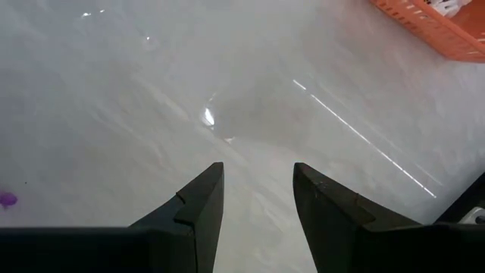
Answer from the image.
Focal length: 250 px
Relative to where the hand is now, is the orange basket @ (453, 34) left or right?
right
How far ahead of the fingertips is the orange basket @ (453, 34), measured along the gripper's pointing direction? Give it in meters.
0.107 m
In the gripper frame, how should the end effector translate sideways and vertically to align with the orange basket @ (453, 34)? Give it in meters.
0.152 m to the right, then 0.062 m up
